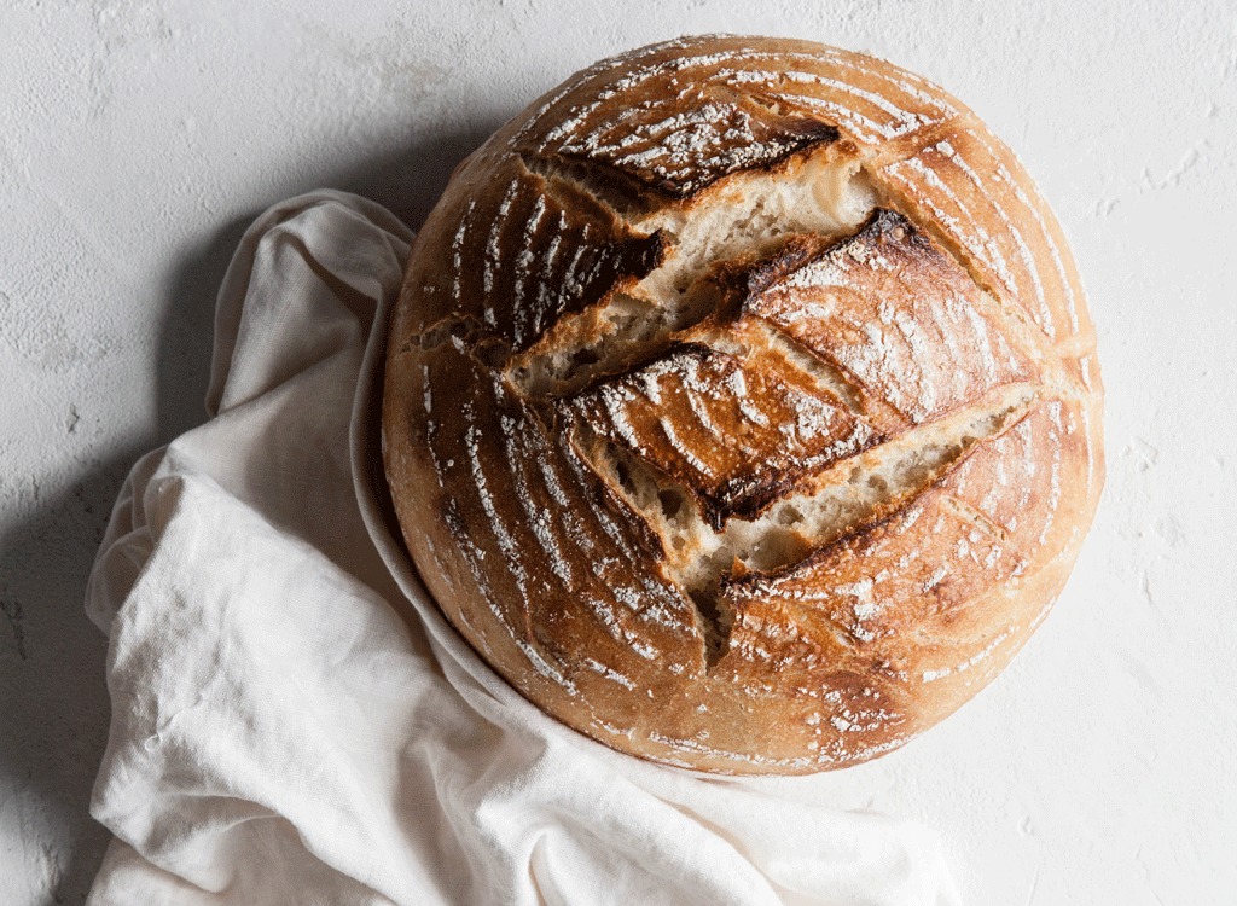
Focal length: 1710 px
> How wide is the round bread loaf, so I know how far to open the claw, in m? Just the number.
0.222
